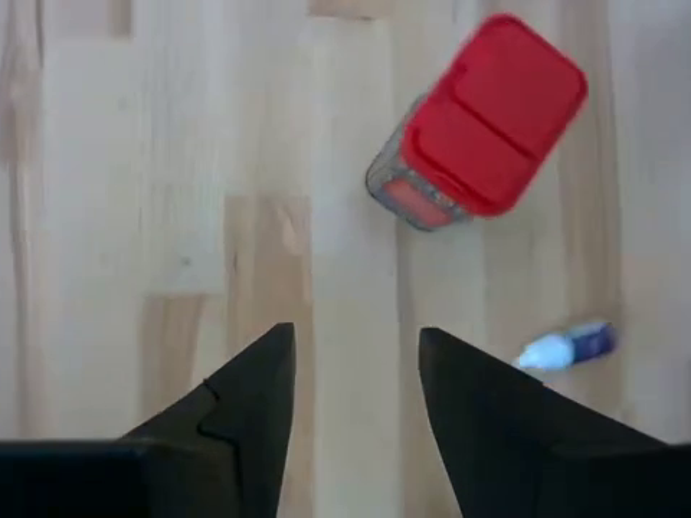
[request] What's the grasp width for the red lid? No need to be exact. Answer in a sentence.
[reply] A gripper closing on the red lid needs an opening of about 6 cm.
